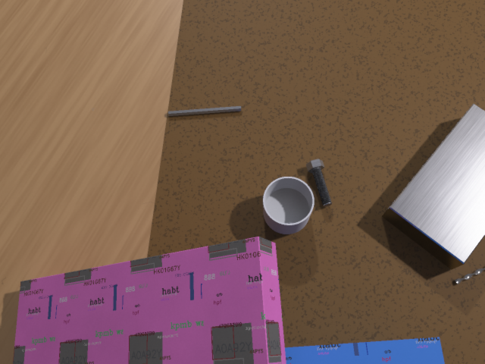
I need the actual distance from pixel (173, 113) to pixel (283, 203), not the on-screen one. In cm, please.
13
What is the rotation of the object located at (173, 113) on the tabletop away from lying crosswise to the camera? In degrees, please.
4
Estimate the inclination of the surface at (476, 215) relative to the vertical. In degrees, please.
90
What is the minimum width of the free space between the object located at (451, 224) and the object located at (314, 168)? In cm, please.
4
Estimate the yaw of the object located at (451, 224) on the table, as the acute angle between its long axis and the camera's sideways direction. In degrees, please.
49
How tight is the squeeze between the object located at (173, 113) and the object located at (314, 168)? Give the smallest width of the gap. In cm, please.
8
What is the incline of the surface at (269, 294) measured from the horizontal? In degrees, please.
64
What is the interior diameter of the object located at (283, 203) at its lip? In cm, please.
4
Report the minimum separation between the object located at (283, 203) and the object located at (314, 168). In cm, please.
1
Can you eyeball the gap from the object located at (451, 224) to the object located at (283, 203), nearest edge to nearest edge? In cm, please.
6
